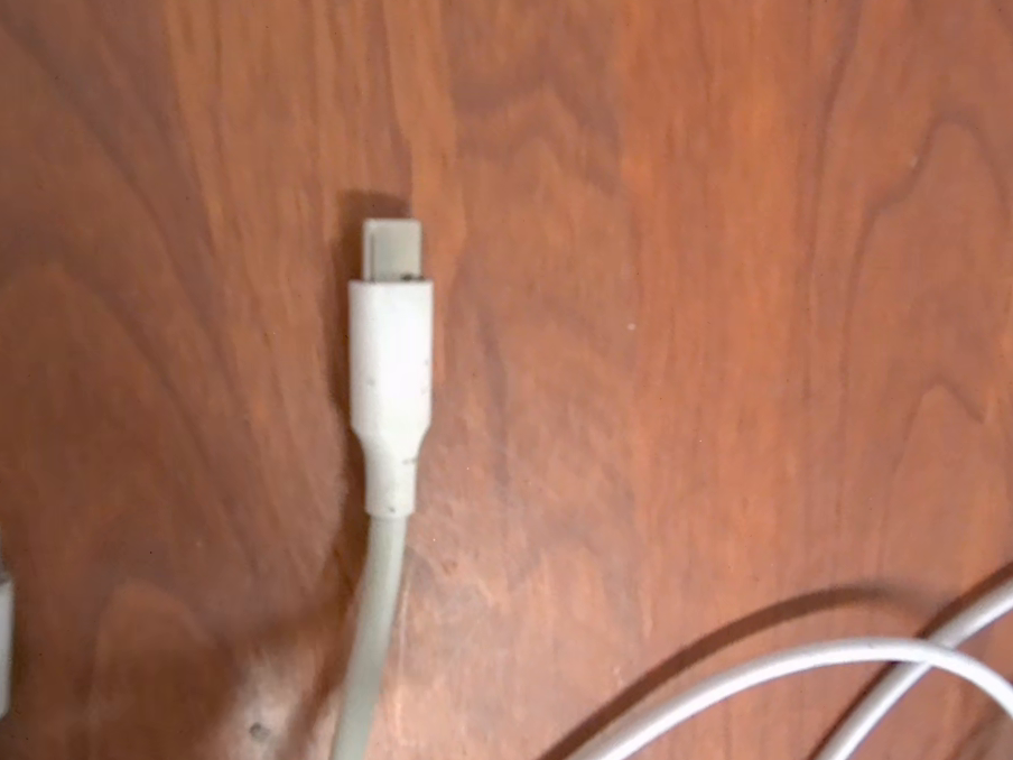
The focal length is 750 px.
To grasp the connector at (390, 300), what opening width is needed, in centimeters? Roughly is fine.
Maybe 1 centimeter.
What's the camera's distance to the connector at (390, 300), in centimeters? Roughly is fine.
9 centimeters, roughly.
